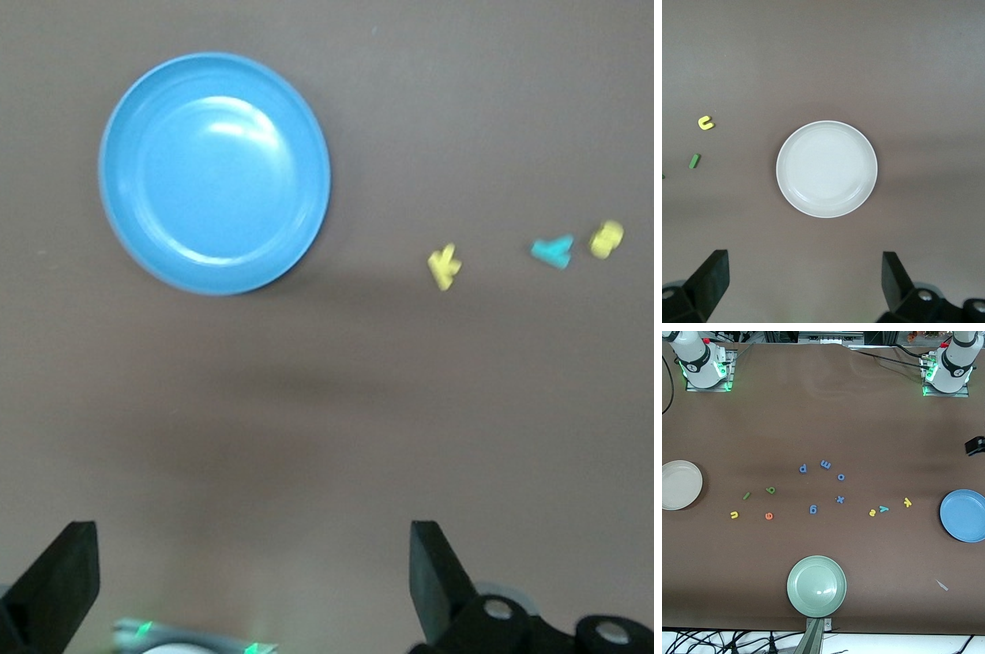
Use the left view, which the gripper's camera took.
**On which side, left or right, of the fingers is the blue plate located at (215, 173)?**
left

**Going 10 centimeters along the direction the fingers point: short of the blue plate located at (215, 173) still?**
yep

